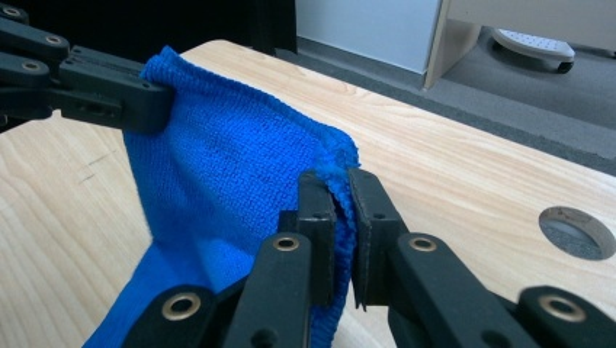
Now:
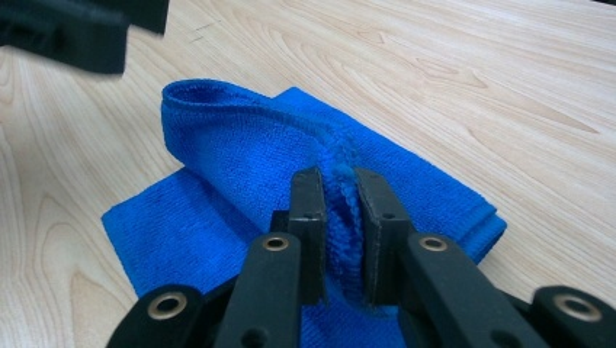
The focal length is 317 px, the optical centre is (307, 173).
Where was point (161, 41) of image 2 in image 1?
[49, 181]
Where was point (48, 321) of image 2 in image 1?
out of view
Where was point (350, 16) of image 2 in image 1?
hidden
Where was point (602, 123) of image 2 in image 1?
hidden
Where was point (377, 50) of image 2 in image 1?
hidden
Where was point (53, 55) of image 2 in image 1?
moved
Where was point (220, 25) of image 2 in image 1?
[114, 157]
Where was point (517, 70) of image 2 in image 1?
hidden
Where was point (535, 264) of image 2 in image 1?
out of view
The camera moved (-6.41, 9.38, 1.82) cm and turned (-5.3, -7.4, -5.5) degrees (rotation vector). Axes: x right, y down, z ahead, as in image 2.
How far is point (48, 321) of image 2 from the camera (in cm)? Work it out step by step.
Match in image 1: out of view, so can't triangulate
Depth by eye ≈ 15.0 cm
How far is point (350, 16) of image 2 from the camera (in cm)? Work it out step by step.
Match in image 1: hidden, so can't triangulate
Depth by eye ≈ 32.6 cm
